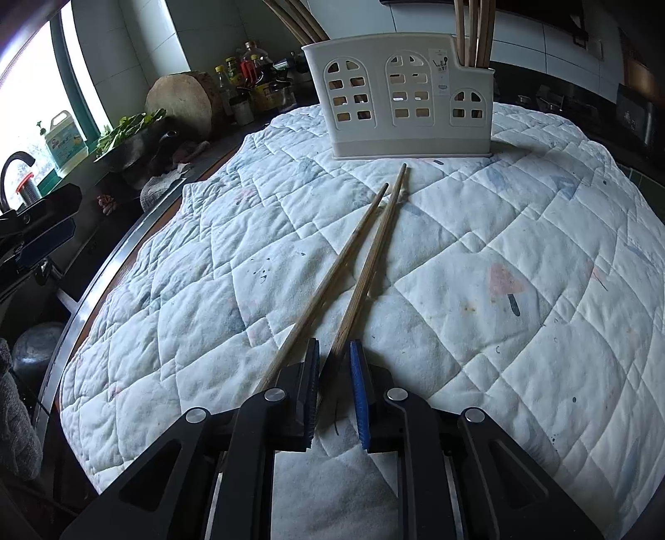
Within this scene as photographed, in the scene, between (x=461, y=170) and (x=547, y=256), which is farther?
(x=461, y=170)

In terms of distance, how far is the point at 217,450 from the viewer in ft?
0.205

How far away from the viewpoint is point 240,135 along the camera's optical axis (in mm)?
601

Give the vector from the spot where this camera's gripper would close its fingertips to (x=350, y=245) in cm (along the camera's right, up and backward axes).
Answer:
(1.2, 6.1, -3.9)

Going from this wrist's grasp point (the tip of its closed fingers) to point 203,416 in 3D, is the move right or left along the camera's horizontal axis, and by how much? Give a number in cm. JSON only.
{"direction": "left", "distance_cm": 4.1}

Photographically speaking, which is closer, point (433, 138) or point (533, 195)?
point (533, 195)

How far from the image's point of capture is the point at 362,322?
13.6 centimetres

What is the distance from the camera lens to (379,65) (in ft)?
0.565

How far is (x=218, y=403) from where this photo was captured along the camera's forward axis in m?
0.123

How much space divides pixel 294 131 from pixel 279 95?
40.3cm

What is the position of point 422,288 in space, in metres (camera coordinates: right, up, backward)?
(0.052, -0.003, -0.141)

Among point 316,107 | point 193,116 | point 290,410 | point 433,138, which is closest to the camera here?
point 290,410

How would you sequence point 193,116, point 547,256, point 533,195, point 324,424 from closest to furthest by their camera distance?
point 324,424
point 547,256
point 533,195
point 193,116

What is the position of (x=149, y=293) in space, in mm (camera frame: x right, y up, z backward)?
(-178, -10, -205)

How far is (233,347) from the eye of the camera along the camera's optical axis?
0.478 feet

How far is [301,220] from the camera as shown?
210mm

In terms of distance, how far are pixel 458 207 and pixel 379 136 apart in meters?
0.124

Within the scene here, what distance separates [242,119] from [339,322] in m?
0.824

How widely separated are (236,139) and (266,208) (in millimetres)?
501

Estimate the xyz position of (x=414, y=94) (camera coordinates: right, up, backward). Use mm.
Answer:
(82, 184, -191)

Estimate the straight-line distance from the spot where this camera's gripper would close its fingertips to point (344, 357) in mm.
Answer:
6

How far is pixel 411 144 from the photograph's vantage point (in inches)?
9.30

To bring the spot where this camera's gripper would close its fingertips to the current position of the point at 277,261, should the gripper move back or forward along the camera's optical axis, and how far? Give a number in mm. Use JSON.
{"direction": "forward", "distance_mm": 53}

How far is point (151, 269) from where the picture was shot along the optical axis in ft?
0.766

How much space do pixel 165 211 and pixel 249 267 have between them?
13.27 inches

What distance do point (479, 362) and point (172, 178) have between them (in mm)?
679
